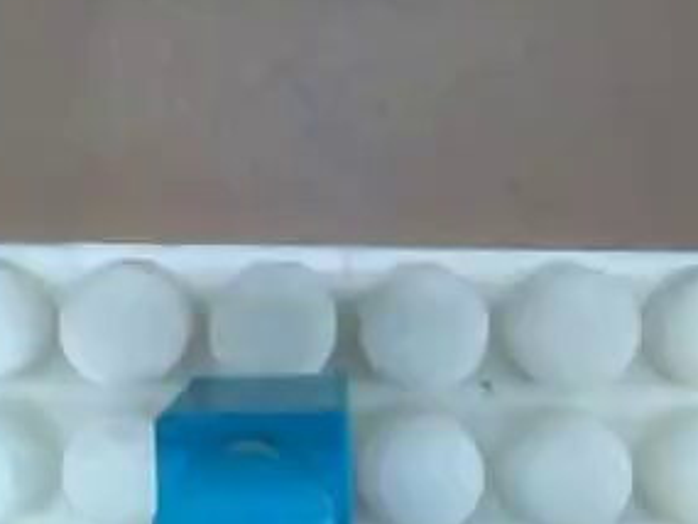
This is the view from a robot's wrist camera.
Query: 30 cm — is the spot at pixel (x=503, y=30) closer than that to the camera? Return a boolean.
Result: true
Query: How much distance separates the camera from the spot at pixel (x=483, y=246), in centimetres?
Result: 23.3 cm
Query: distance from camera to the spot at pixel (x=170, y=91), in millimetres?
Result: 230 mm
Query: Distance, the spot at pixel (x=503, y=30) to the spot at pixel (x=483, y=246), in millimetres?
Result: 52 mm
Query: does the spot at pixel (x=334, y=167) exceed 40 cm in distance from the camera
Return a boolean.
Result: false
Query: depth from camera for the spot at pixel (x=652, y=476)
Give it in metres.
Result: 0.203 m
